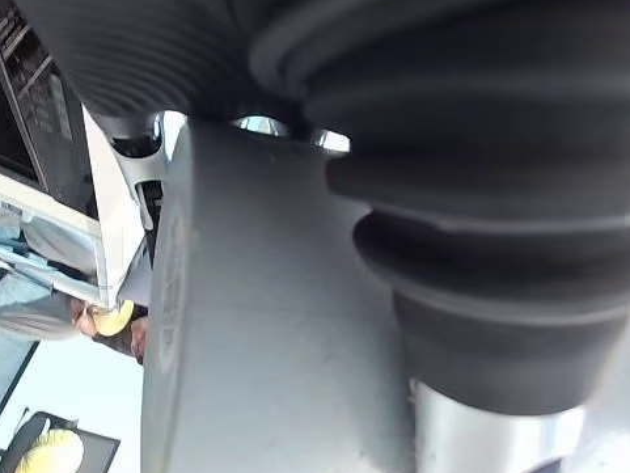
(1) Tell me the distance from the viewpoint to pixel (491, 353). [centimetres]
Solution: 6.3 centimeters
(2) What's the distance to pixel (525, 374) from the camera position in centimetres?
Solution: 6.2 centimeters
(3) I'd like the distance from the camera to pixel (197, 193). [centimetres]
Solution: 7.6 centimeters
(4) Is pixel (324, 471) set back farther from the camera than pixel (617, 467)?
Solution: No
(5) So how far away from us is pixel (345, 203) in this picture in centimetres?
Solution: 8.7 centimeters
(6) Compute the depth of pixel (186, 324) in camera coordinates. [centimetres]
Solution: 7.0 centimeters
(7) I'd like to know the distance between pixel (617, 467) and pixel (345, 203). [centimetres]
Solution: 9.7 centimeters
